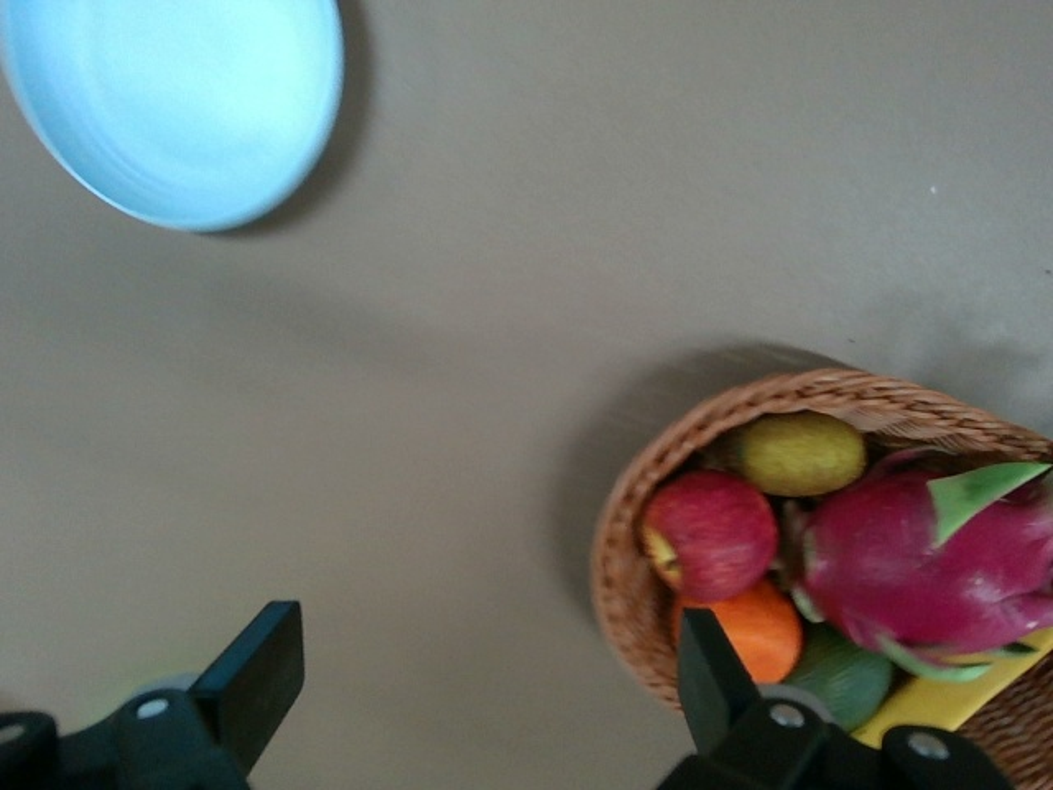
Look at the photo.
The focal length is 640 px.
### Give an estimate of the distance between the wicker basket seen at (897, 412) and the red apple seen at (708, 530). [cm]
I get 12.0 centimeters.

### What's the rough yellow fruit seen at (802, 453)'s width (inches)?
I'd put it at 1.8 inches.

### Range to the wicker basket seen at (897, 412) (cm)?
I'd say 33.8 centimeters.

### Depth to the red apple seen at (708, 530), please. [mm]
Around 336 millimeters.

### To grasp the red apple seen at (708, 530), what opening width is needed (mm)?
I'd put it at 76 millimeters.

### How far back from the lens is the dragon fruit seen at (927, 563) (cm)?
30.5 centimeters.

